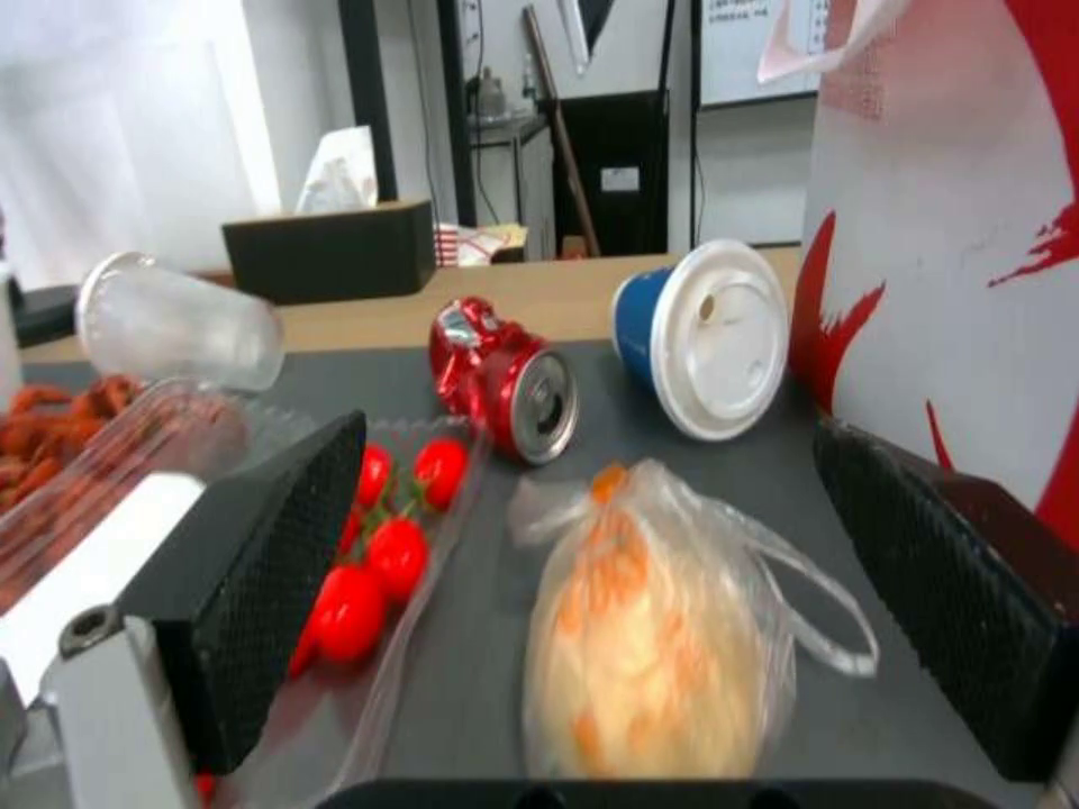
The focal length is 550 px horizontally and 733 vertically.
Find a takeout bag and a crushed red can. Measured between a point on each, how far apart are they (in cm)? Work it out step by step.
Takeout bag: at (934, 333), depth ≈ 22.8 cm
Crushed red can: at (500, 374), depth ≈ 32.3 cm
Gap across the image ≈ 18.9 cm
Depth gap = 32.3 - 22.8 = 9.5 cm
Total distance = √(gap across the image² + depth gap²) = √(18.9² + 9.5²) = 21.2 cm
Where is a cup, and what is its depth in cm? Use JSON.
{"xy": [152, 321], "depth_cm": 44.1}
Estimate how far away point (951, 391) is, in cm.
22.2
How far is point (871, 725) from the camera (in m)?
0.190
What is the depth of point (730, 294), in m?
0.313
